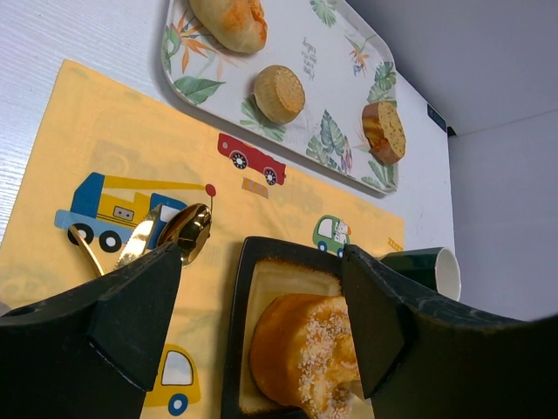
* **the gold spoon near (x=185, y=229) L/R of the gripper:** left
* **TCP advance needed to reach the gold spoon near (x=185, y=229):** 98 mm
